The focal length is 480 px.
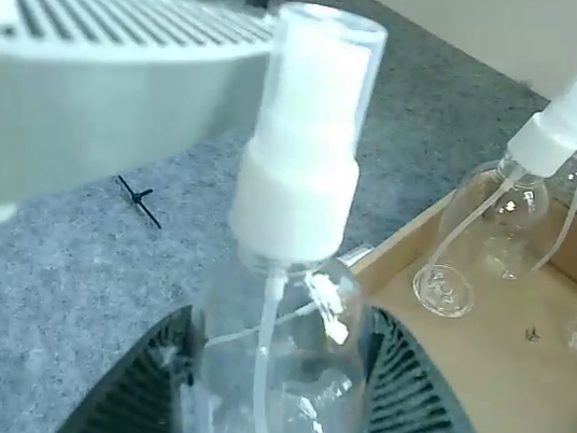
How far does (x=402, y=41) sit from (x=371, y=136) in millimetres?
154

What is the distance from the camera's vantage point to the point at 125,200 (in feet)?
1.038

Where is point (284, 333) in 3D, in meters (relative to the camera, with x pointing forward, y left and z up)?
(0.095, 0.001, -0.023)

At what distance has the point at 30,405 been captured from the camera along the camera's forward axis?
0.229 m

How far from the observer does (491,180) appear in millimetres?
222

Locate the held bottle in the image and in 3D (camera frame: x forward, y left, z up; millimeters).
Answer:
[284,401], at (100, 1, -38)

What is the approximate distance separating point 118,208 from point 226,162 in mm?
81

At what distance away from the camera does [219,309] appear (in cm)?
10.1

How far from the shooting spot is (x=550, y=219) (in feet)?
0.865

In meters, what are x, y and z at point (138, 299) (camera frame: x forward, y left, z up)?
(0.270, 0.083, -0.046)

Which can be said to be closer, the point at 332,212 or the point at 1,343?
the point at 332,212

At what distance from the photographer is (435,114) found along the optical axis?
0.407 m

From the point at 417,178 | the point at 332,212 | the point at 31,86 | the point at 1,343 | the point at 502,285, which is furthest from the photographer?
the point at 417,178

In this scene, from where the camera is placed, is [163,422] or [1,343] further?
[1,343]

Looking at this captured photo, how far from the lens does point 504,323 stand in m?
0.277

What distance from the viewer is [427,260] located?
30.3 cm

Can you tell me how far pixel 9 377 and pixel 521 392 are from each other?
0.846 ft

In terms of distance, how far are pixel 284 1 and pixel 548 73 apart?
266 millimetres
